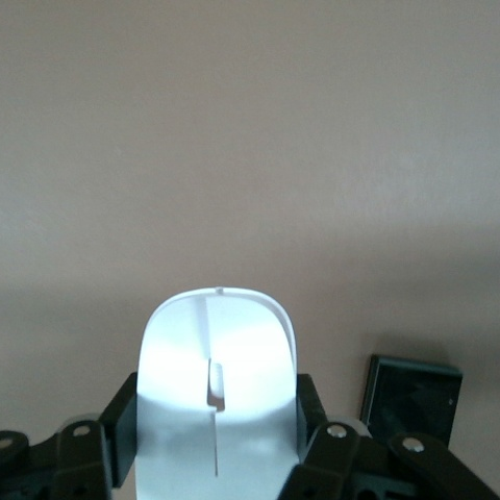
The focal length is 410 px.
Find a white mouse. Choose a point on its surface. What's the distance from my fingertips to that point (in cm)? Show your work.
Where the fingertips would meet: pixel (219, 407), depth: about 16.4 cm
White mouse: pixel (216, 401), depth: about 13.6 cm
Ahead = object depth - fingertip depth = 13.6 - 16.4 = -2.8 cm
Right of the fingertips: about 0.1 cm
Down from the fingertips: about -1.3 cm
Straight-line distance = sqrt(ahead^2 + right^2 + down^2) = sqrt((-2.8)^2 + 0.1^2 + (-1.3)^2) = 3.1 cm
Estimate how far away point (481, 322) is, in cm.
33.7
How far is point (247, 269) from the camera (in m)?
0.326
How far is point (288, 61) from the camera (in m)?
0.323
